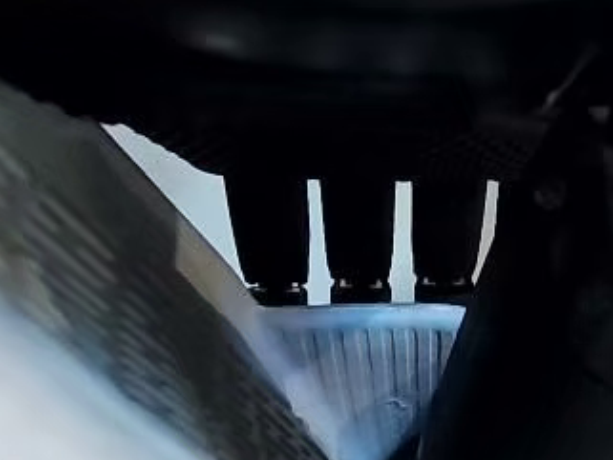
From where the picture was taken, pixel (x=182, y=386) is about 9.2 cm away.
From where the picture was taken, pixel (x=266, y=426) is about 10.5 cm away.
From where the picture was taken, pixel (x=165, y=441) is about 6.5 cm away.
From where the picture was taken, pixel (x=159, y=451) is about 6.3 cm away.
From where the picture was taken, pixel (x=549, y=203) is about 5.0 cm away.
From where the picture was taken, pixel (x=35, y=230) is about 8.4 cm away.
